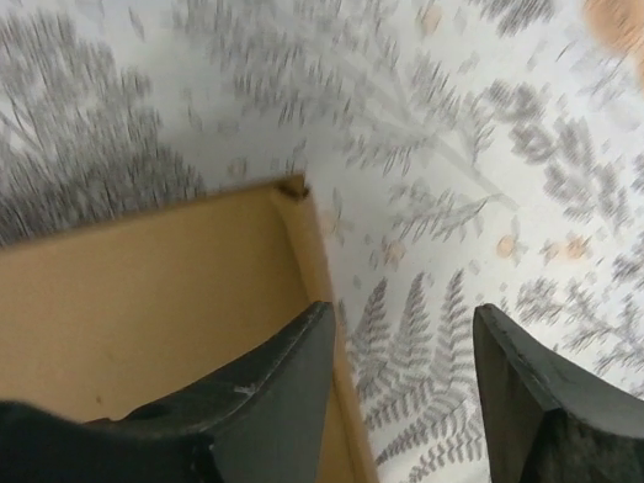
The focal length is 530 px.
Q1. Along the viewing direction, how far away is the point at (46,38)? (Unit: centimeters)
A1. 19.6 cm

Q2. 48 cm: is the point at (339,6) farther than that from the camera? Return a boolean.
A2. False

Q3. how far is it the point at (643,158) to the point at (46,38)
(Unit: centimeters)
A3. 26.7 cm

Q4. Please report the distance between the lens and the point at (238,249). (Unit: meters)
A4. 0.219 m

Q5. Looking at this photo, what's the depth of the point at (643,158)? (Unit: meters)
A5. 0.256 m

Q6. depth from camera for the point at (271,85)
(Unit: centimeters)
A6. 21.3 cm

